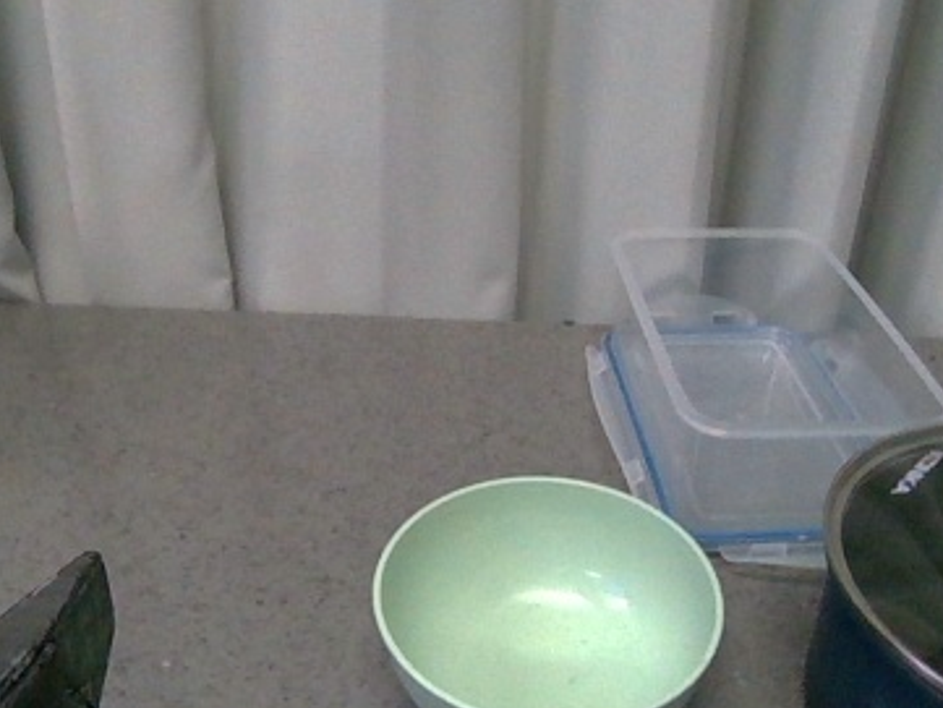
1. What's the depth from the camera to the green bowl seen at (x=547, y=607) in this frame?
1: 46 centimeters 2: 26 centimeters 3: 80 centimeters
1
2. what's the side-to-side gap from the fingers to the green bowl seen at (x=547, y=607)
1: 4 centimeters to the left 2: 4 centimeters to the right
2
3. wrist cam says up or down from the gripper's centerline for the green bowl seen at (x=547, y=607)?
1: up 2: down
2
